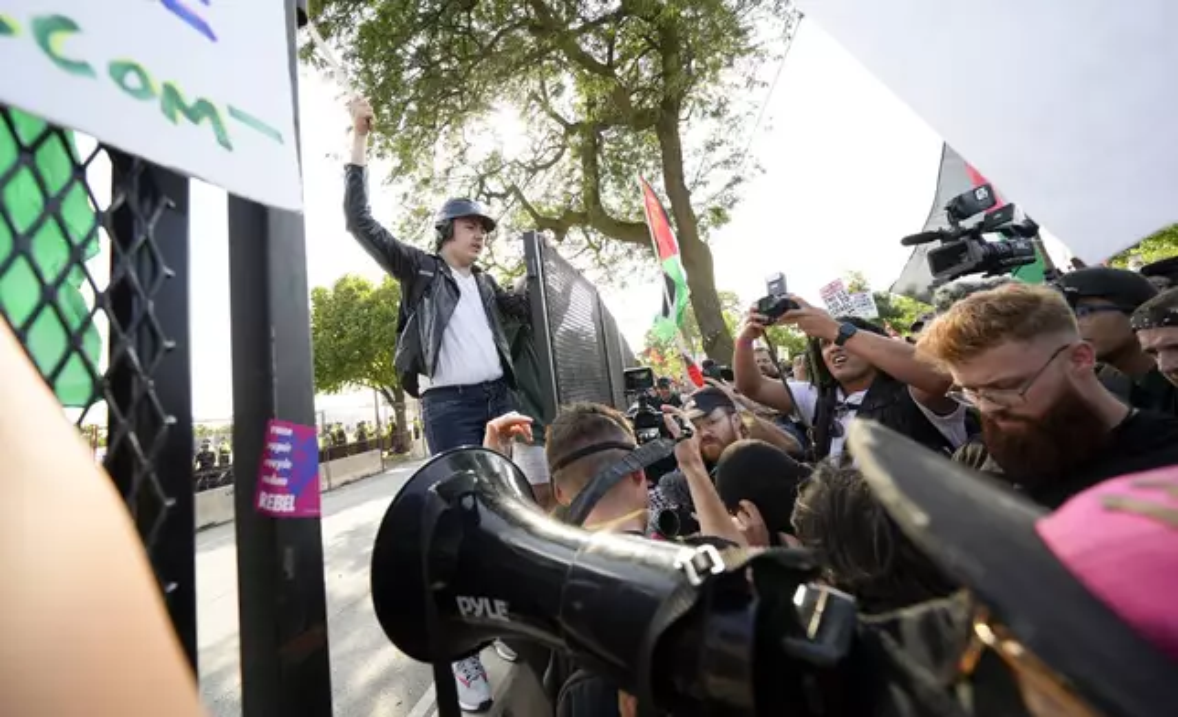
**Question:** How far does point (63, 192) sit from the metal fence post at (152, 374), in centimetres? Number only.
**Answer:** 18.0

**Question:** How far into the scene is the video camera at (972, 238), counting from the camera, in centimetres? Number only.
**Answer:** 200.8

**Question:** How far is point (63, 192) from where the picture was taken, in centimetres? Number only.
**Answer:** 69.3

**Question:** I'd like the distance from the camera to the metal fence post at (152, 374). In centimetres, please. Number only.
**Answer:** 72.6

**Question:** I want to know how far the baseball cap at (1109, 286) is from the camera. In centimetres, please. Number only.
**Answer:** 187.9

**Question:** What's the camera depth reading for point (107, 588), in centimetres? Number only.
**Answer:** 44.2

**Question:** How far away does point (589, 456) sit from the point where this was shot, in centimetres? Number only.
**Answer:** 132.5

